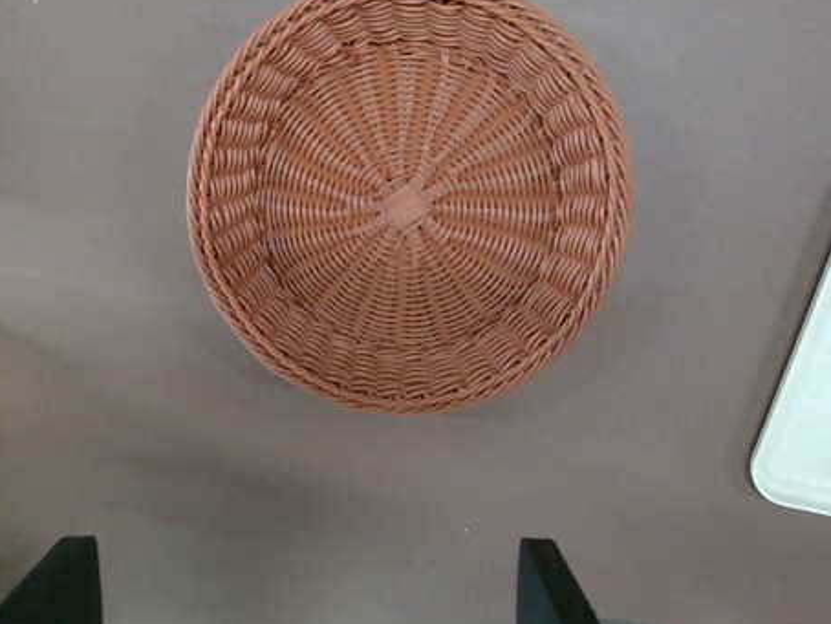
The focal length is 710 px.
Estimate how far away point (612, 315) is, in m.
0.534
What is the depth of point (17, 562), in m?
0.653
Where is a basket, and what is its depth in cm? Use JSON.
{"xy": [409, 174], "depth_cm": 51.3}
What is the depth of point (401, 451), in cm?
58.2
